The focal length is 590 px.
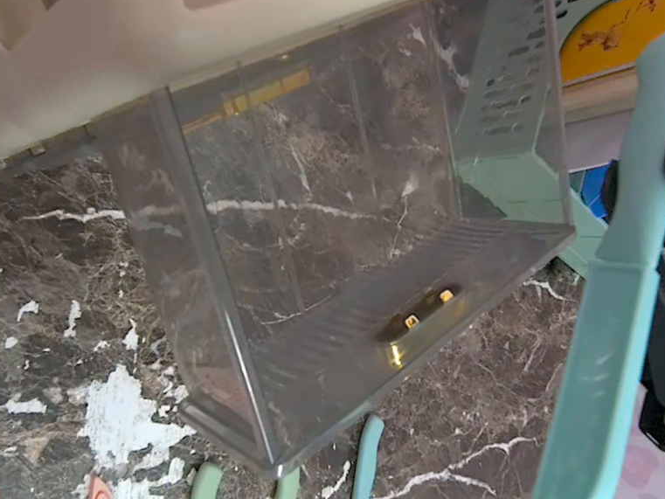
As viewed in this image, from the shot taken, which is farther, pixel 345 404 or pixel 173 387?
pixel 173 387

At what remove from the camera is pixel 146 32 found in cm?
11.0

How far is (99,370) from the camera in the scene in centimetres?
35.2

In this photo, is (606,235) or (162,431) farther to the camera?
(162,431)

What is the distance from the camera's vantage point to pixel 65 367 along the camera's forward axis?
1.113 ft

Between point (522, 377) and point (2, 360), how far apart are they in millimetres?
503

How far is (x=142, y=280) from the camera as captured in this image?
0.367 metres

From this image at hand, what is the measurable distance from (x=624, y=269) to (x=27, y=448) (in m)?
0.319

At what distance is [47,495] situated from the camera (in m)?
0.334

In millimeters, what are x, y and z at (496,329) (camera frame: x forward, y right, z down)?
(601, 169, 79)

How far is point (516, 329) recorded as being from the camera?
0.624 meters

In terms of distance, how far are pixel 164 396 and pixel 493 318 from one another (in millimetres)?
347

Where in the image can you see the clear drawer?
(389, 316)

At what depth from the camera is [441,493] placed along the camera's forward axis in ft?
1.810

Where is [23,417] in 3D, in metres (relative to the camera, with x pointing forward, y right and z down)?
(0.326, -0.172, 0.089)

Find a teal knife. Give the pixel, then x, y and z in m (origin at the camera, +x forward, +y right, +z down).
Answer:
(603, 334), at (0.150, 0.070, 0.021)

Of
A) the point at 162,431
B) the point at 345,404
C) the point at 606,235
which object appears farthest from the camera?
the point at 162,431

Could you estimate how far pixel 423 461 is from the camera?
53.5cm

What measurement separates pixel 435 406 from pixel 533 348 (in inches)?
6.47
